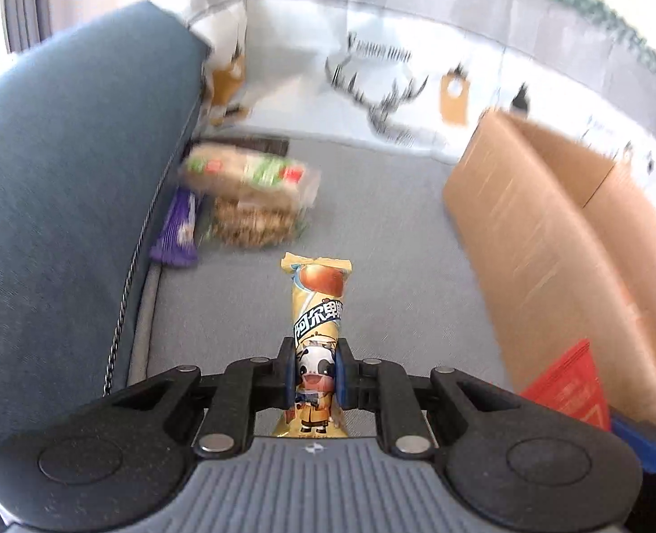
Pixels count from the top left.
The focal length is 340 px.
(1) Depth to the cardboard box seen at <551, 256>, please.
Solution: 8.4 inches
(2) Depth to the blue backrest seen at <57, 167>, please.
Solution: 4.4 inches
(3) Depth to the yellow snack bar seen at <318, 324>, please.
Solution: 5.2 inches
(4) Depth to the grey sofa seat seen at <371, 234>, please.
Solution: 12.2 inches
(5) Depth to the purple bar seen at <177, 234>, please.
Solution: 9.6 inches
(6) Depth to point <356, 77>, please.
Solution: 19.3 inches
